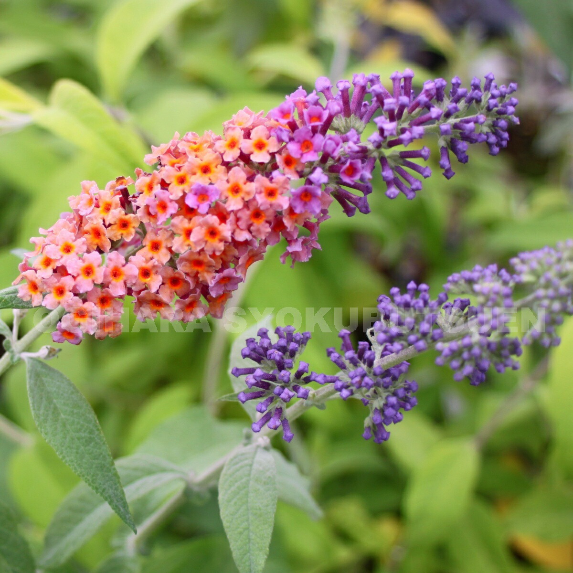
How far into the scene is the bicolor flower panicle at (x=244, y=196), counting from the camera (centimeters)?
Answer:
~21.4 cm.
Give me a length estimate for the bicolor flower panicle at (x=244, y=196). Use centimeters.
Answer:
~13.0 cm.
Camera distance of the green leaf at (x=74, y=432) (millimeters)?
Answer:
~223 mm.
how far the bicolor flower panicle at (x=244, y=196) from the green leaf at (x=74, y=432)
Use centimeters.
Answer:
~7.2 cm.
